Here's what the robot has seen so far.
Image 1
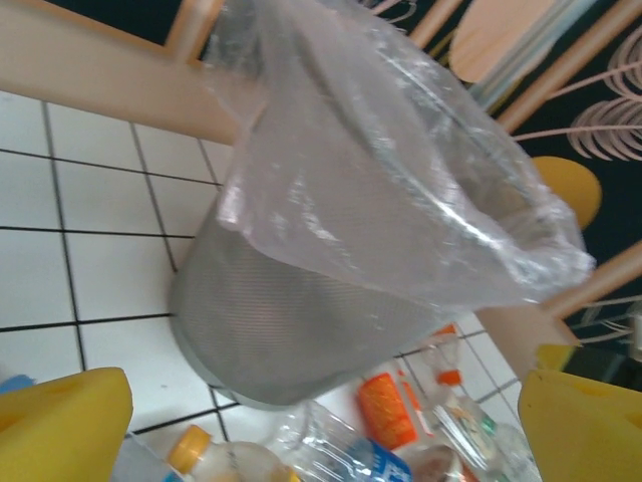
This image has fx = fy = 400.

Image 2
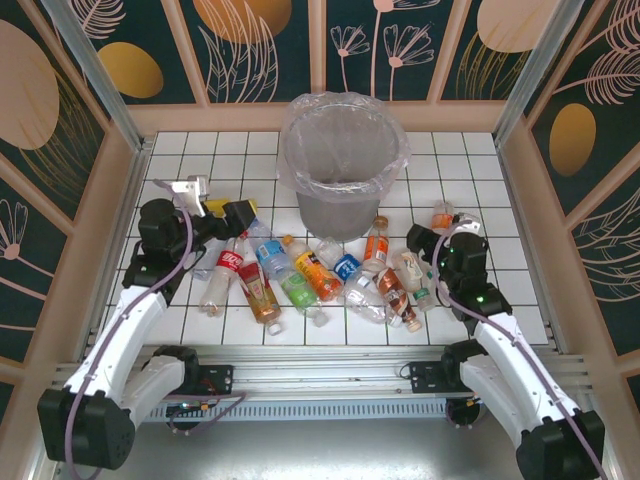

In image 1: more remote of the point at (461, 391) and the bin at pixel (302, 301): The point at (461, 391).
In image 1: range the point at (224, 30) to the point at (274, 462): 32.0 centimeters.
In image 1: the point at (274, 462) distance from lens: 30.1 centimeters.
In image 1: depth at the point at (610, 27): 70.5 centimeters.
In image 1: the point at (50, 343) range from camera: 30.9 centimeters.
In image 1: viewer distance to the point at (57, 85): 46.7 centimeters.
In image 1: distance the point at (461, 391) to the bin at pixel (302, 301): 43.4 centimeters.
